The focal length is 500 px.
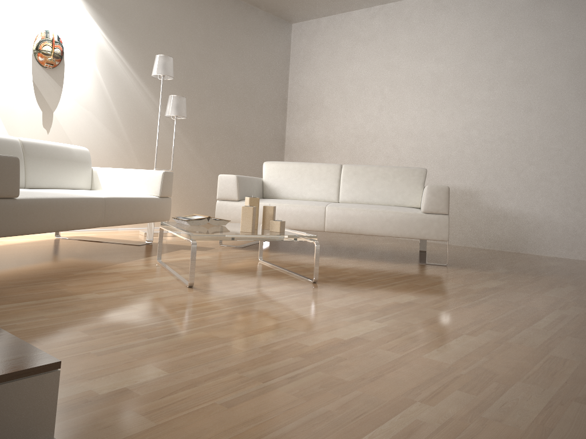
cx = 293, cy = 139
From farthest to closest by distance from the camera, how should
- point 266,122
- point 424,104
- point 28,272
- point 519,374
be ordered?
1. point 266,122
2. point 424,104
3. point 28,272
4. point 519,374

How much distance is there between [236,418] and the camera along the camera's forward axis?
42.3 inches

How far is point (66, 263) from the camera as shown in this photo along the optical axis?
285cm

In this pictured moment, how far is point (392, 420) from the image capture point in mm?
1102

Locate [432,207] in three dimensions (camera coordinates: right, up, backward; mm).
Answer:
(994, -486, -3559)

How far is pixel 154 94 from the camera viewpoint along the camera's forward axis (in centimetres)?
526

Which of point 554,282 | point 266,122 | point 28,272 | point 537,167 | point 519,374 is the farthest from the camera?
point 266,122

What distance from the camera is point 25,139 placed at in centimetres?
341

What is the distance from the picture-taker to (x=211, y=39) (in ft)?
19.3

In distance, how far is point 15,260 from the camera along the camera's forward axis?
2.84 meters

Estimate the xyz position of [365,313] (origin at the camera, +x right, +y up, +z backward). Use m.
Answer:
(0.30, -0.72, -2.07)

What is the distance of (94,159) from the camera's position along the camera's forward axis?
472 cm

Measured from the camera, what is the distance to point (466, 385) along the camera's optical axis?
4.38ft

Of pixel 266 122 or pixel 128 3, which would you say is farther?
pixel 266 122

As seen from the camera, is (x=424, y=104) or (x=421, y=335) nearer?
(x=421, y=335)

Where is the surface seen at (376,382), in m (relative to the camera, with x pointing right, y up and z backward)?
(0.22, -0.64, -1.32)

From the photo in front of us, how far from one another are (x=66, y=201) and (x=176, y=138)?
269 cm

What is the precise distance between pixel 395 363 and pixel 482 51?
14.7ft

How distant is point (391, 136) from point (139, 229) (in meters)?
2.97

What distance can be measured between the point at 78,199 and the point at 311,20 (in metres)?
4.64

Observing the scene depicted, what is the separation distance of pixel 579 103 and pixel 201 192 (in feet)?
13.0

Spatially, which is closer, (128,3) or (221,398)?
(221,398)

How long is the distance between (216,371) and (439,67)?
4835mm
